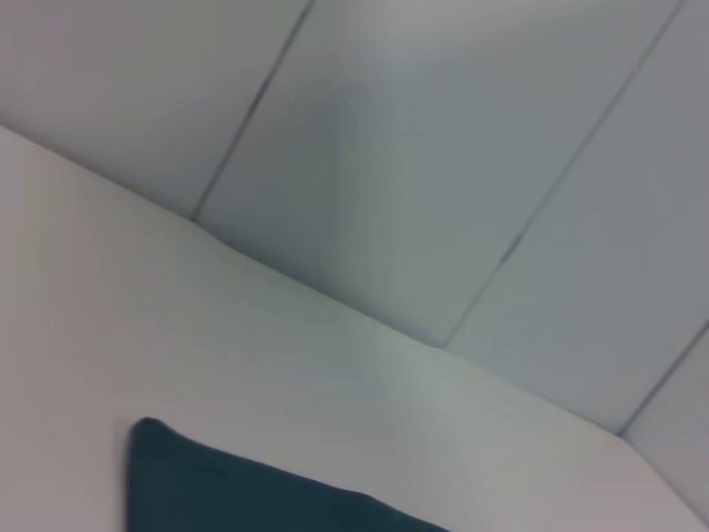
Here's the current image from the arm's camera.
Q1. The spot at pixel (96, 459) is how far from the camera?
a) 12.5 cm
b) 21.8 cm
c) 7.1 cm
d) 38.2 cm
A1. d) 38.2 cm

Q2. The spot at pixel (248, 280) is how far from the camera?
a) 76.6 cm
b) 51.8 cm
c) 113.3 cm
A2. a) 76.6 cm

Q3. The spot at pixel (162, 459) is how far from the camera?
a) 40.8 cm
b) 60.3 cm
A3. a) 40.8 cm

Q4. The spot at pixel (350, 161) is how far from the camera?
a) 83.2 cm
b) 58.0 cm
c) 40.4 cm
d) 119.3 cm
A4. a) 83.2 cm

